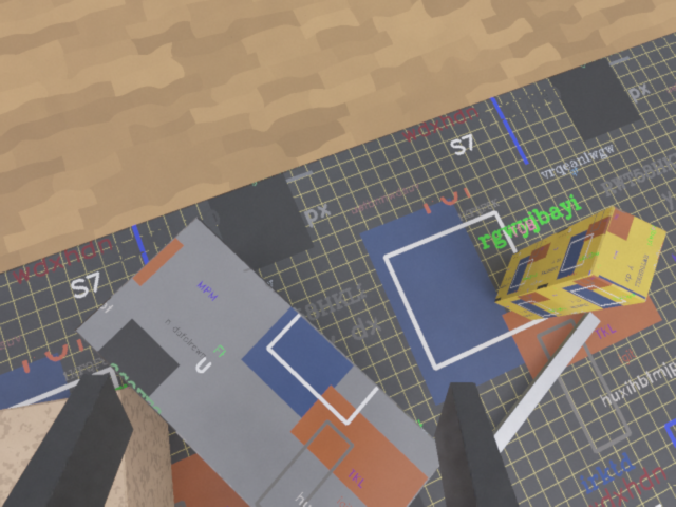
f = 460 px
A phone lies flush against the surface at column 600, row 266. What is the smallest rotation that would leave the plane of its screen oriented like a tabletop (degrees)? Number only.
2
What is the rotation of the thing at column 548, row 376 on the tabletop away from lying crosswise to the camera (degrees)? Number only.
47
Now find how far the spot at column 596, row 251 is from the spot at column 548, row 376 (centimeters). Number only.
12
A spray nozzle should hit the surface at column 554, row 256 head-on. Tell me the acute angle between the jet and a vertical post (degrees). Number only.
90
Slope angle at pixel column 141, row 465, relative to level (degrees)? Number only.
90
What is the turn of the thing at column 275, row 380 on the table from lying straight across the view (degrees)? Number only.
42
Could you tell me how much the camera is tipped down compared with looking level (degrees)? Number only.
76
